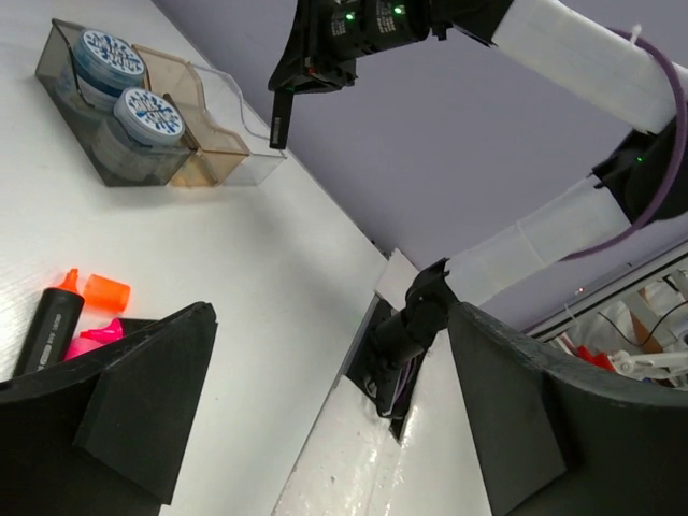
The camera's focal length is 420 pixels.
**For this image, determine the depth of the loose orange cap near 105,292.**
0.332 metres

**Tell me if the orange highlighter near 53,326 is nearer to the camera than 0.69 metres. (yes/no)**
Yes

